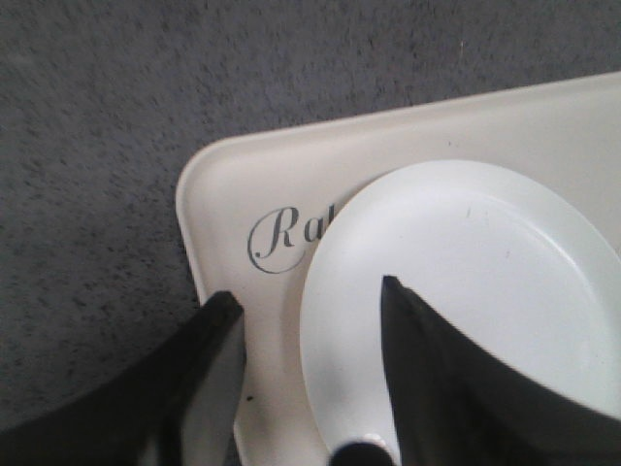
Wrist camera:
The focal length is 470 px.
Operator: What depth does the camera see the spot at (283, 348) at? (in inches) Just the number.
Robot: 8.6
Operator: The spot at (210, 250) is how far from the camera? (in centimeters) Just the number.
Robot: 22.5
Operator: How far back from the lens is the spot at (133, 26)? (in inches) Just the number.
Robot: 10.2
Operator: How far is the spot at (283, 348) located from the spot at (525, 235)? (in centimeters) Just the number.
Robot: 14.5
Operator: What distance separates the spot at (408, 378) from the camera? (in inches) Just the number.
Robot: 4.0
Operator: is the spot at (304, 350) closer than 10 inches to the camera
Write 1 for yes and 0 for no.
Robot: 1
